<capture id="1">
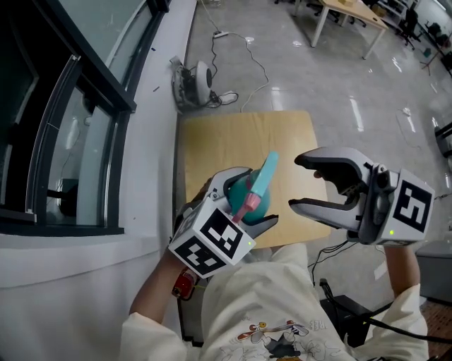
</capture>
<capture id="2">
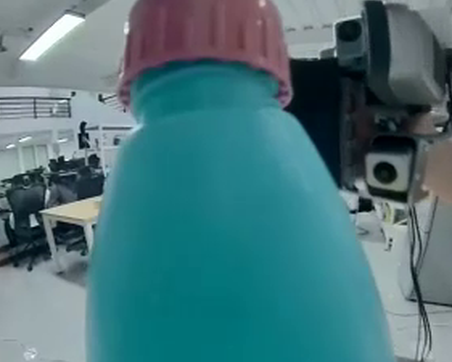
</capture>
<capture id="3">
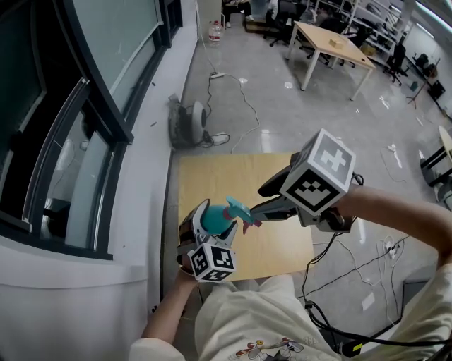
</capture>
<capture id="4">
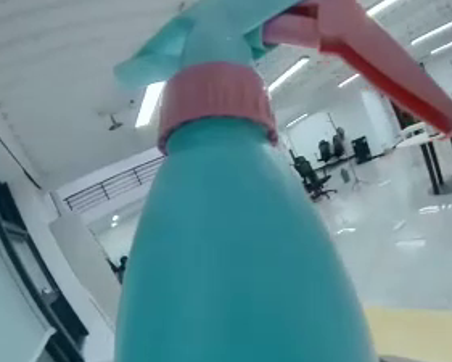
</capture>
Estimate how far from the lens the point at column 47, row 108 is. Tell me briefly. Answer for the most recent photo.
Estimated at 99.9 inches.
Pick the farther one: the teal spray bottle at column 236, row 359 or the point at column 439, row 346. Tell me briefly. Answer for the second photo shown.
The point at column 439, row 346 is farther.
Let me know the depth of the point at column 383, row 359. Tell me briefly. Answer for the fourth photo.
2.5 inches from the camera.
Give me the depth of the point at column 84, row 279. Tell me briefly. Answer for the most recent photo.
It's 107.7 inches away.
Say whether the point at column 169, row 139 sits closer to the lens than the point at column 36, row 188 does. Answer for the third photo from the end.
yes
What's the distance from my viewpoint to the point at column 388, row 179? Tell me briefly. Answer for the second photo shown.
6.6 inches from the camera.
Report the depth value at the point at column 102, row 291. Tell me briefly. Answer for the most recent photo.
I'd say 109.0 inches.
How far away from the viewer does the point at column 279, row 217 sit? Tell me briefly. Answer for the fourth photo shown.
It's roughly 2.9 inches from the lens.
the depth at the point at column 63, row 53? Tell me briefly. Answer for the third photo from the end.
Around 121.2 inches.
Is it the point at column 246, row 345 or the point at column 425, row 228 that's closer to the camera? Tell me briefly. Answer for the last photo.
The point at column 246, row 345 is nearer the lens.
